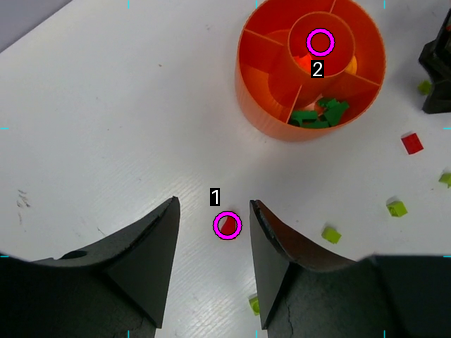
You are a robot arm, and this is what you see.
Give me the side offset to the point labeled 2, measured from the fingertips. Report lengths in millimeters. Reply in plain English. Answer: Seen from the wrist camera, the point labeled 2 is offset from the fingertips by 104 mm right.
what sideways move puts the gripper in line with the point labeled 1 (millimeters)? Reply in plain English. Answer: Centering the tool tip on the point labeled 1 calls for a sideways translation of 9 mm right.
